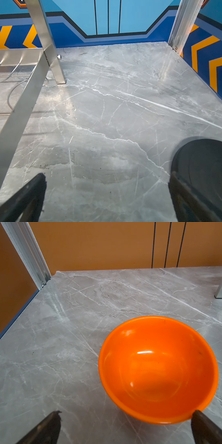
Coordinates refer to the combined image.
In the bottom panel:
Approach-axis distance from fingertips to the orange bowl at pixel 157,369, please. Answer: 6.8 cm forward.
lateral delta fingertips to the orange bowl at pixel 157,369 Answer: 3.6 cm to the right, roughly.
